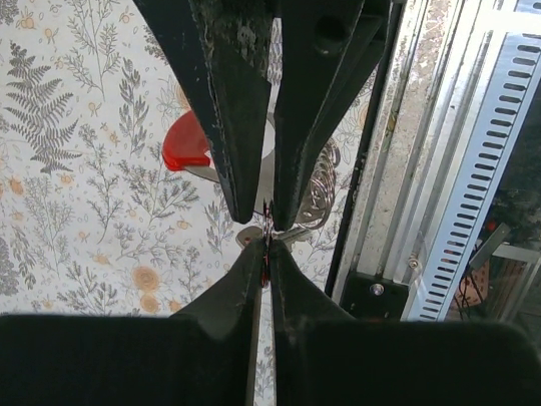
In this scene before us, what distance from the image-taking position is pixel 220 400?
0.186 feet

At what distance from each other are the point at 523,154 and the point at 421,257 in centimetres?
14.3

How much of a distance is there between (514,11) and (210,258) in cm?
39.9

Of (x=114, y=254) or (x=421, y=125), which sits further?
(x=114, y=254)

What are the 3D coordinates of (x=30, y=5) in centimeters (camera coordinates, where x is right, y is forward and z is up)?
(-25.9, 41.1, 21.3)

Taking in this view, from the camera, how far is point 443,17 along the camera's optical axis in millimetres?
337

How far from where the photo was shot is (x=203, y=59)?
0.098 m

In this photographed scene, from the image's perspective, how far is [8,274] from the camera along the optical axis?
57.7 centimetres

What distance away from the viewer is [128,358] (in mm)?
33

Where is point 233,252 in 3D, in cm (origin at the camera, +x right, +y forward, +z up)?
(-4.4, 47.7, -5.9)

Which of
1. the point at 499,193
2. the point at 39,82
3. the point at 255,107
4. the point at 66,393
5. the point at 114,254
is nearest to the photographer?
the point at 66,393

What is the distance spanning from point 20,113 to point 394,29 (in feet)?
1.429

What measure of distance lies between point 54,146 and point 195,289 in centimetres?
25.0

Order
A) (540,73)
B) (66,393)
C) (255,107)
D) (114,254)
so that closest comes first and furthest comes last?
(66,393)
(255,107)
(540,73)
(114,254)

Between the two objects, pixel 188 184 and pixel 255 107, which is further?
pixel 188 184

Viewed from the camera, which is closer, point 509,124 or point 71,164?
point 509,124

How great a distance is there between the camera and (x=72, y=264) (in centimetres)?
54.2

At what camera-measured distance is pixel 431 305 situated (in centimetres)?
44.7

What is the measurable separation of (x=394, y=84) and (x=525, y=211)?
18.3 cm

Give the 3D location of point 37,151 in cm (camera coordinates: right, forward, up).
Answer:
(-29.2, 48.3, 6.4)

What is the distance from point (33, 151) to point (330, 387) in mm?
550

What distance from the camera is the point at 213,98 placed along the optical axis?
0.352 feet

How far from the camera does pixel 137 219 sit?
0.488 meters
